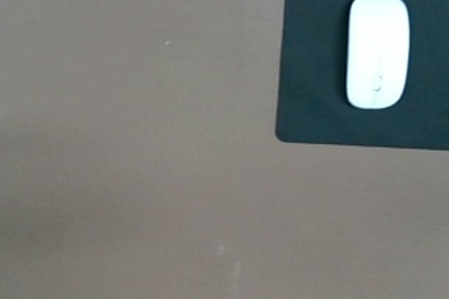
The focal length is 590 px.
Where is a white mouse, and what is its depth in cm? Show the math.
Position in the image: (376, 67)
Opposite edges: (347, 49), (408, 52)
Apparent span = sqrt((408 - 347)^2 + (52 - 49)^2) = 61 px
Real span: about 6.1 cm
Depth = focal length * real span / apparent span = 590 * 6.1 / 61 = 59.0 cm
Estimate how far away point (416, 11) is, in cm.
58.3
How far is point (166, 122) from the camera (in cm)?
58.6
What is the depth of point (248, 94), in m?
0.586
